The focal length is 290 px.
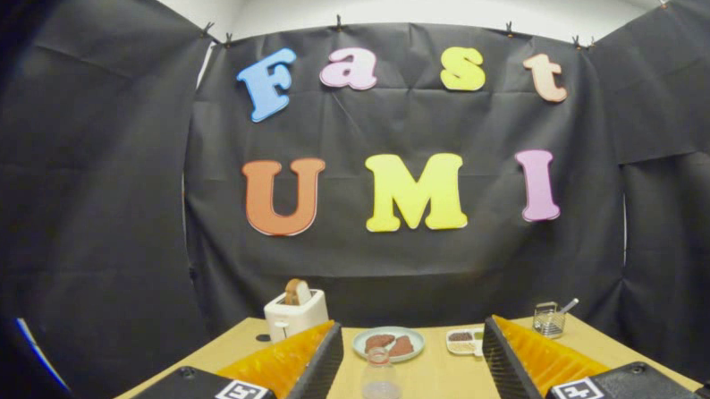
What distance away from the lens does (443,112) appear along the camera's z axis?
1014 mm

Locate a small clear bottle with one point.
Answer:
(383, 398)

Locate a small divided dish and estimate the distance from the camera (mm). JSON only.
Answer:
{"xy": [464, 339], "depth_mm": 677}

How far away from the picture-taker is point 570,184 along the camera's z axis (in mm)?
916

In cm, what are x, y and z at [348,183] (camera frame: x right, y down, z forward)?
(-2.4, -6.2, 100.9)

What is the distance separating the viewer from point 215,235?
101.3 cm

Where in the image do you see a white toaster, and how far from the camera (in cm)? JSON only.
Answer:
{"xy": [294, 311], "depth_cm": 67.3}

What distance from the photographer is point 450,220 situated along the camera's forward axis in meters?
0.948

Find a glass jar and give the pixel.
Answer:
[549, 318]

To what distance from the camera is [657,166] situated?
25.73 inches

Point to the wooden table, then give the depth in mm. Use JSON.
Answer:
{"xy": [421, 394], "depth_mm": 459}

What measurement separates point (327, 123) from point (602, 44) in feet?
4.684

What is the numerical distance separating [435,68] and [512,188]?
0.624m

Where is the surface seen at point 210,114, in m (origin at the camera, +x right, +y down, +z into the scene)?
(-0.627, -0.407, 1.087)

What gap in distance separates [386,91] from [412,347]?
0.988 meters

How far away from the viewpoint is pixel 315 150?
104.3cm

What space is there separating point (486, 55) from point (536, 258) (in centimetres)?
99.2

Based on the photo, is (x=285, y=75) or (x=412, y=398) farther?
(x=285, y=75)

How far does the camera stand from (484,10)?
1107 mm

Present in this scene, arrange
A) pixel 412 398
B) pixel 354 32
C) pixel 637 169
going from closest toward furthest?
pixel 412 398, pixel 637 169, pixel 354 32

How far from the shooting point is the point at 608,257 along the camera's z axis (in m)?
0.831
